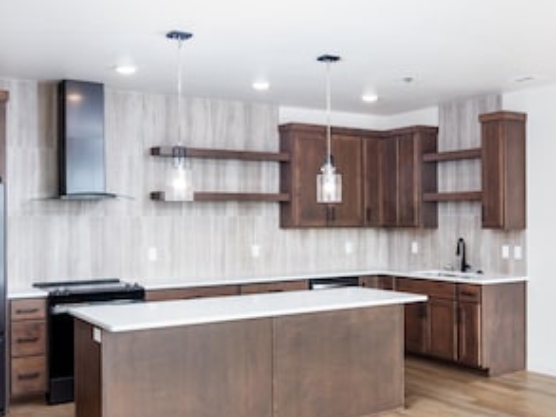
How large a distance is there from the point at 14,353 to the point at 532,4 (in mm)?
4453

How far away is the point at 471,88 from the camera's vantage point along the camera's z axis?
20.7ft

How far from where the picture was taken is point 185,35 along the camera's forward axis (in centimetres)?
458

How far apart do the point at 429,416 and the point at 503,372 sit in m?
1.59

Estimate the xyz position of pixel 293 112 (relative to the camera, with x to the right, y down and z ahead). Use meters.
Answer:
(0.18, -1.02, 7.45)

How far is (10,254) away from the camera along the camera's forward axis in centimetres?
598

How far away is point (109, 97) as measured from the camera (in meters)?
6.47

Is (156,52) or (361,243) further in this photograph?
(361,243)

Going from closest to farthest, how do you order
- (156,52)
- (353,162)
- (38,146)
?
(156,52) < (38,146) < (353,162)

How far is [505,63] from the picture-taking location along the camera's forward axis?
528cm

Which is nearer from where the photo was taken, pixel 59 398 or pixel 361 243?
pixel 59 398

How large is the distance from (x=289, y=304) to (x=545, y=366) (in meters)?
2.93

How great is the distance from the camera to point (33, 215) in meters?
6.09

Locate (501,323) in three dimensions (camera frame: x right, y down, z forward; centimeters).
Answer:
(208, 107, 615)

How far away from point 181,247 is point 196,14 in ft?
9.97

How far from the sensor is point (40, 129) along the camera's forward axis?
243 inches

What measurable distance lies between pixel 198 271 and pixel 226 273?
11.7 inches

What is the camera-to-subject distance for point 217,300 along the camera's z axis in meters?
4.85

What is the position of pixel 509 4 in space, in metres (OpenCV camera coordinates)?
(1.31, -1.15, 3.82)

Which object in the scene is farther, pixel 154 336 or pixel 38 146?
pixel 38 146

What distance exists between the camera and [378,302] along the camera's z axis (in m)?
4.90

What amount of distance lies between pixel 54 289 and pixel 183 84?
2068 millimetres

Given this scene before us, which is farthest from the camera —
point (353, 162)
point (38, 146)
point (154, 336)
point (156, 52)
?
point (353, 162)
